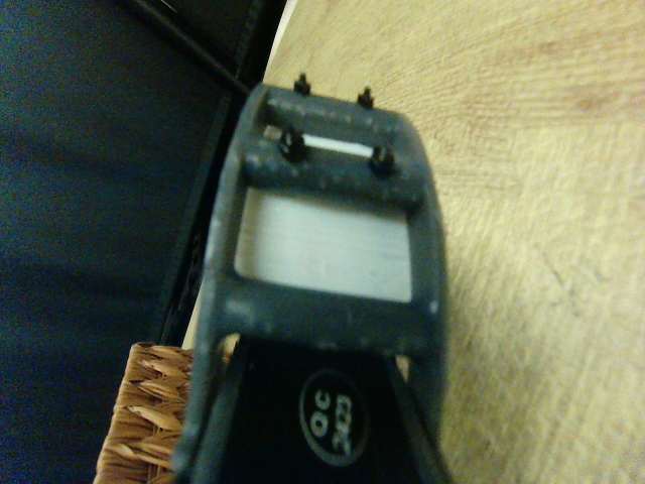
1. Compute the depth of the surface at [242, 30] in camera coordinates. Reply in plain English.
It's about 57.9 centimeters away.
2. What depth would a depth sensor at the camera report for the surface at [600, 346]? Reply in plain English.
The camera is 5.4 centimeters from the surface at [600, 346].
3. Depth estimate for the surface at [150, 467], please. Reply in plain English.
It's about 13.5 centimeters away.
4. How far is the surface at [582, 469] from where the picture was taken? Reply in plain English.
5.0 centimeters or so.
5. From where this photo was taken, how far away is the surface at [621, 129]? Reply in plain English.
Its depth is about 6.2 centimeters.
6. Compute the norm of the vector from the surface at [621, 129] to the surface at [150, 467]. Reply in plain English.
Roughly 21.0 centimeters.
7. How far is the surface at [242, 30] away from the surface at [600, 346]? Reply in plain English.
approx 68.1 centimeters
